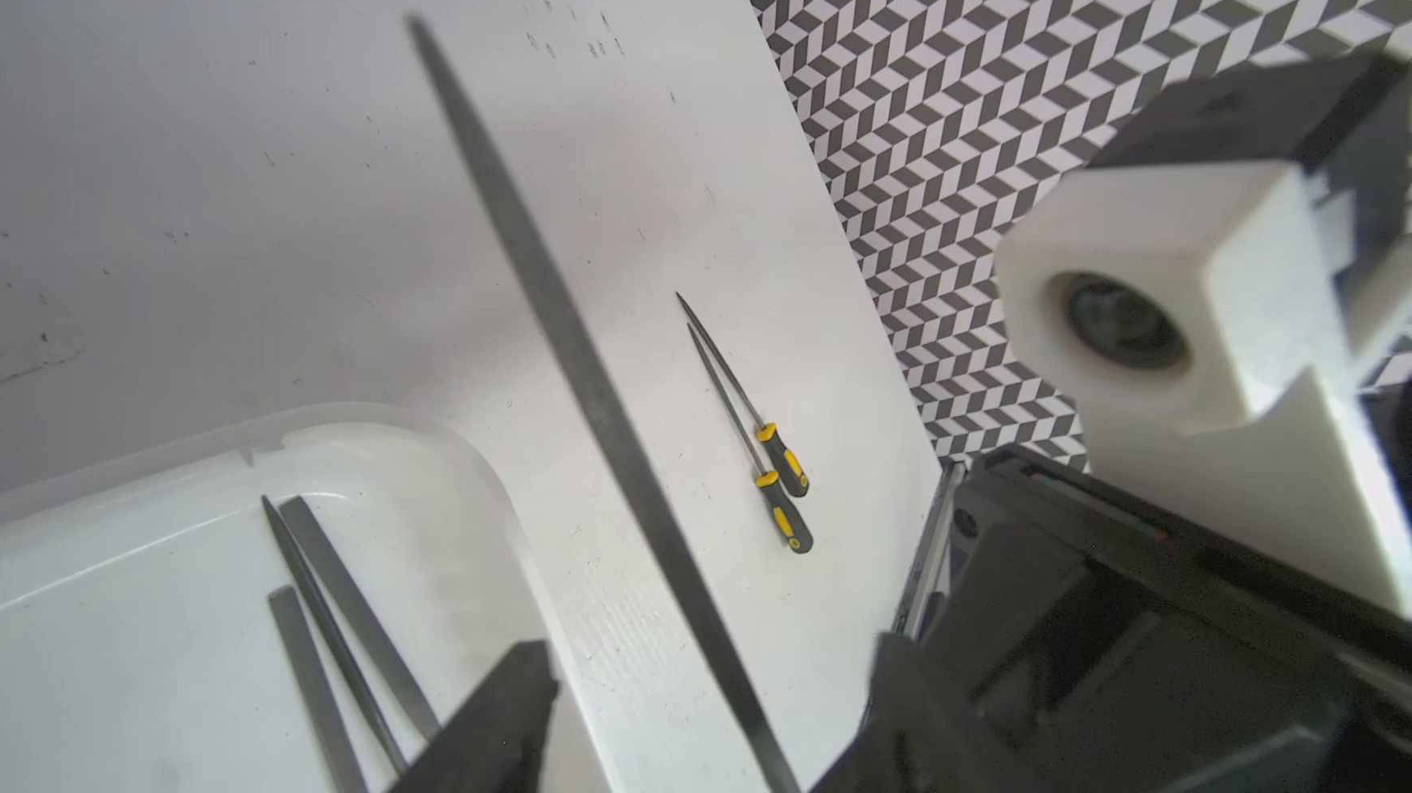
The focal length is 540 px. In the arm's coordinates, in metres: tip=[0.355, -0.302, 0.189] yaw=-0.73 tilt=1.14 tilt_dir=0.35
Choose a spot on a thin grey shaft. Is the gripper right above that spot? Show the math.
Thin grey shaft: at (283, 600)
Spot straight below the gripper: (341, 625)
Offset right in the image ≈ -0.022 m
Offset up in the image ≈ 0.008 m
Image right, in the arm's axes = (cos(yaw), sin(yaw)) = (cos(-0.73), sin(-0.73)) = (0.745, -0.667)
Image up, in the arm's axes = (-sin(yaw), cos(yaw)) = (0.667, 0.745)
Move = offset right × image right + offset up × image up = -0.022 × (0.745, -0.667) + 0.008 × (0.667, 0.745) = (-0.011, 0.021) m
Target = tip + move = (0.355, -0.302) + (-0.011, 0.021) = (0.344, -0.281) m
Distance to move = √((-0.011)² + 0.021²) = 0.024 m
Lined up (within 0.02 m)? 0.024 ≥ 0.02, so no
